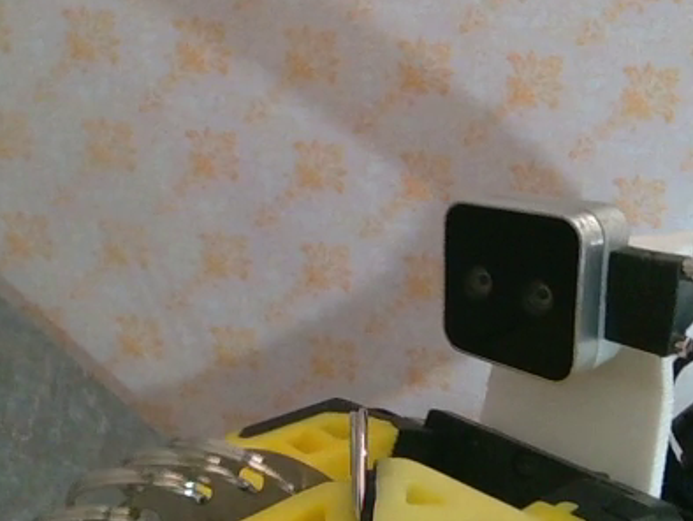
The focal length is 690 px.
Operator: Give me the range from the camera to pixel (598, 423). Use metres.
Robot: 0.173 metres from the camera.
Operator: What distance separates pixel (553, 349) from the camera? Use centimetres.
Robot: It's about 16.7 centimetres away.
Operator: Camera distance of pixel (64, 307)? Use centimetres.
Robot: Maybe 67.5 centimetres.
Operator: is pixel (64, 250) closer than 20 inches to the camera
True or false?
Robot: false
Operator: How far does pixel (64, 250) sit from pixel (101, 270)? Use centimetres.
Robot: Around 3.9 centimetres, point to point.
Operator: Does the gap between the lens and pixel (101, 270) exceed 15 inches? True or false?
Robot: true
